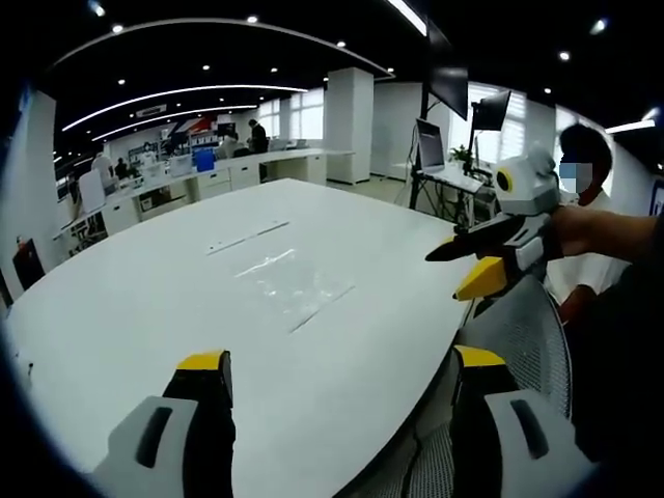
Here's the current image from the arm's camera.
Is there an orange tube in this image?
No
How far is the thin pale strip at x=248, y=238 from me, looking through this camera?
The thin pale strip at x=248, y=238 lies at roughly 25 in from the camera.
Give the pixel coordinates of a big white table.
x=156, y=312
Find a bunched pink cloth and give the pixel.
I can't tell, because I don't see any bunched pink cloth.
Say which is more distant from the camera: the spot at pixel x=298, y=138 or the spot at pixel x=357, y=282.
When the spot at pixel x=298, y=138 and the spot at pixel x=357, y=282 are compared by camera distance, the farther is the spot at pixel x=298, y=138.
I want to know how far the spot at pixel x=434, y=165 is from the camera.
The spot at pixel x=434, y=165 lies at roughly 38 in from the camera.
